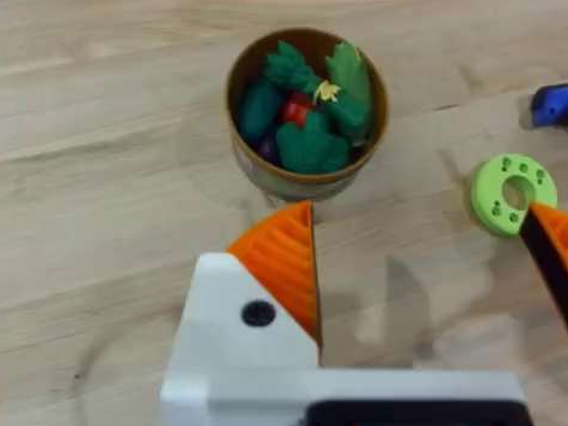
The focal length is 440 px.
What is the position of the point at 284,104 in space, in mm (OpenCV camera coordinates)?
(1, -97, 397)

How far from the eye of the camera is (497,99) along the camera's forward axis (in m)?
0.510

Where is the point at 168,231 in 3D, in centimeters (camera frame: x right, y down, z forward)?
(-11.2, 1.8, 43.8)

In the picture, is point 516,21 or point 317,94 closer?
point 317,94

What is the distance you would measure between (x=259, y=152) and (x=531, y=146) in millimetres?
337

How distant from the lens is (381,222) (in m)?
0.469

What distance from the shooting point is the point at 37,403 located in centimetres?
40.2

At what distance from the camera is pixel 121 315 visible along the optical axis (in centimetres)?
42.1

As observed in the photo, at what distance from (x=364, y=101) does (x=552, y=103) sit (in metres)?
0.225

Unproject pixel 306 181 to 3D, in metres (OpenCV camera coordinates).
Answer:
(0.019, -0.026, 0.362)

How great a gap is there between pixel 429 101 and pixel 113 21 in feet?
1.141

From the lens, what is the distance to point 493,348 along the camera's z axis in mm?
463

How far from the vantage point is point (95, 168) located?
0.437m

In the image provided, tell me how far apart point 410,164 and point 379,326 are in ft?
0.591

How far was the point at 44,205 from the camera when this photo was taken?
0.425 metres

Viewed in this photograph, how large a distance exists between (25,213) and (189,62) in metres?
0.214

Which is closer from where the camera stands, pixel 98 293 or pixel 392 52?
pixel 98 293

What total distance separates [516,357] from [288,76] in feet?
1.265

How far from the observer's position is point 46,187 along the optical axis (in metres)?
0.428

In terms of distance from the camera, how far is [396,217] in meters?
0.472

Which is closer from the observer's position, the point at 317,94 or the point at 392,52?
the point at 317,94
